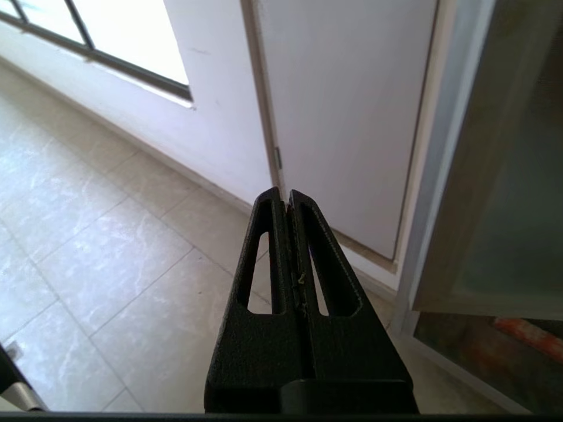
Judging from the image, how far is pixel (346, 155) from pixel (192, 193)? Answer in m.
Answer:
1.079m
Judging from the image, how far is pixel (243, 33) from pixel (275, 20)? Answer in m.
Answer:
0.122m
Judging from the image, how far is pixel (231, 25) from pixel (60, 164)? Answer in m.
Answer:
1.825m
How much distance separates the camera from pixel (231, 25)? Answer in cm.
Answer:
113.9cm
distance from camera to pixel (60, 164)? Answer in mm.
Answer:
2398mm
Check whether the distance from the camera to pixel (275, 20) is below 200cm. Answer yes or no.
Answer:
Yes
